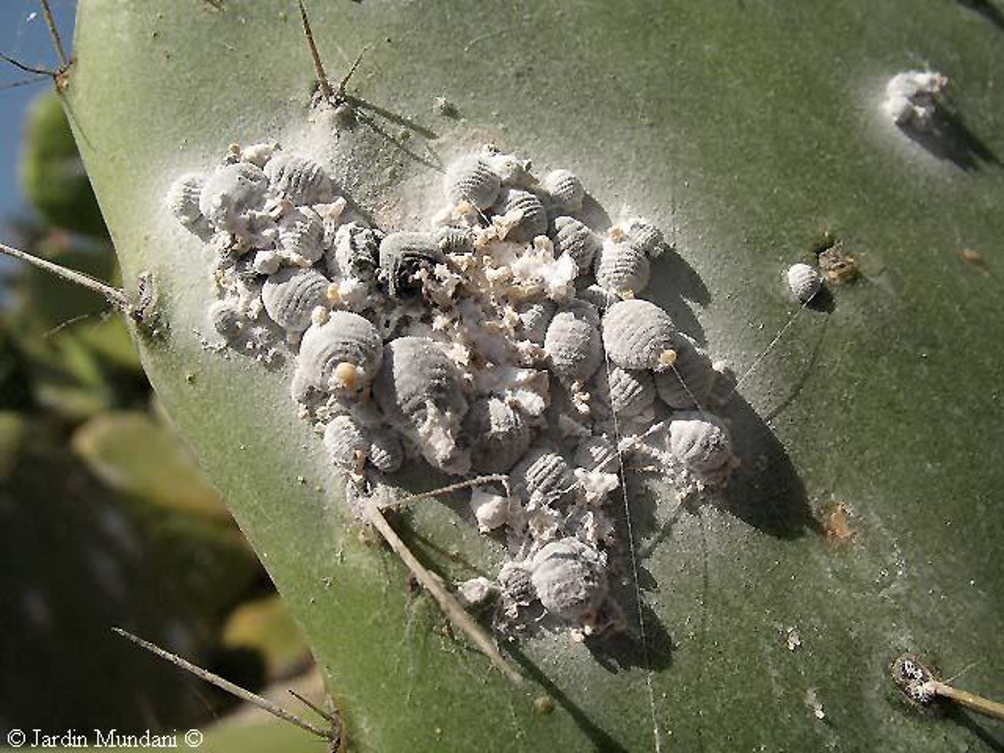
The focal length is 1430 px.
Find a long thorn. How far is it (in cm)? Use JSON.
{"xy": [226, 684], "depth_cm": 7.9}
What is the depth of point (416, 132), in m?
0.09
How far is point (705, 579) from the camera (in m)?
0.08
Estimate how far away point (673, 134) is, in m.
0.09
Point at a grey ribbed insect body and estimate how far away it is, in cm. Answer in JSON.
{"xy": [424, 400], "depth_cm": 7.7}
